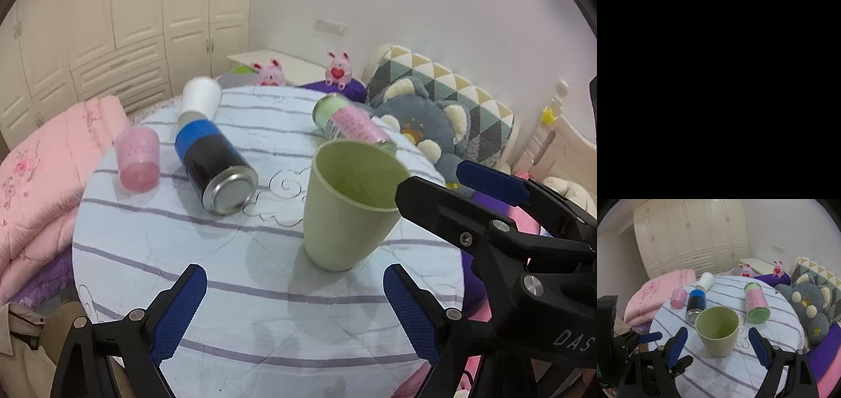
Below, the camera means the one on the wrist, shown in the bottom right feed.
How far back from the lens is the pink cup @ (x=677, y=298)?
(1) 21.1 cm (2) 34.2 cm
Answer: 2
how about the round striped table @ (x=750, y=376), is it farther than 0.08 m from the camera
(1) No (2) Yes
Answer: 2
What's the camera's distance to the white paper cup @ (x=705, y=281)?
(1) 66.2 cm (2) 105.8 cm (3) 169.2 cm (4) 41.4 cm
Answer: 4
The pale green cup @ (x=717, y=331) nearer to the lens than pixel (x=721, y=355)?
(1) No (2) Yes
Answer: 1
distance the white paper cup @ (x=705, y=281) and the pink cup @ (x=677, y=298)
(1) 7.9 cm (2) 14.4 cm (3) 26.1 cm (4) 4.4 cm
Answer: 2
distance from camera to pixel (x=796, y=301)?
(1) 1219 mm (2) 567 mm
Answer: 2
